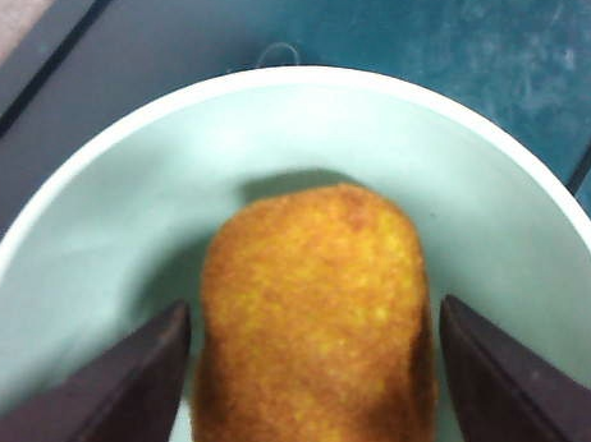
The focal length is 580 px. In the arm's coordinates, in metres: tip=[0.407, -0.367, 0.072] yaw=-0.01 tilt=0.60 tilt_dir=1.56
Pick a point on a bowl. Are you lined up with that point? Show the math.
Bowl: at (64, 239)
Where the gripper would land if lowered vertically: (321, 315)
Error right in the image ~ -0.050 m
Error up in the image ~ 0.014 m
Image right, in the arm's axes = (cos(yaw), sin(yaw)) = (cos(-0.01), sin(-0.01)) = (1.000, -0.010)
Image up, in the arm's axes = (-sin(yaw), cos(yaw)) = (0.010, 1.000)
Move = error right * image right + error up * image up = -0.050 * (1.000, -0.010) + 0.014 * (0.010, 1.000) = (-0.050, 0.015) m
Target = tip + move = (0.407, -0.367) + (-0.050, 0.015) = (0.357, -0.352) m
Length of the move = sqrt((-0.050)**2 + 0.015**2) = 0.052 m
Lined up (within 0.02 m)? 0.052 >= 0.02, so no
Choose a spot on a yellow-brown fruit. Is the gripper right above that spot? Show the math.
Yellow-brown fruit: at (314, 380)
Where the gripper would land if lowered vertically: (321, 315)
Error right in the image ~ -0.002 m
Error up in the image ~ -0.012 m
Image right, in the arm's axes = (cos(yaw), sin(yaw)) = (cos(-0.01), sin(-0.01)) = (1.000, -0.010)
Image up, in the arm's axes = (-sin(yaw), cos(yaw)) = (0.010, 1.000)
Move = error right * image right + error up * image up = -0.002 * (1.000, -0.010) + (-0.012) * (0.010, 1.000) = (-0.002, -0.012) m
Target = tip + move = (0.407, -0.367) + (-0.002, -0.012) = (0.405, -0.379) m
Length of the move = sqrt((-0.002)**2 + (-0.012)**2) = 0.012 m
Lined up (within 0.02 m)? 0.012 < 0.02, so yes
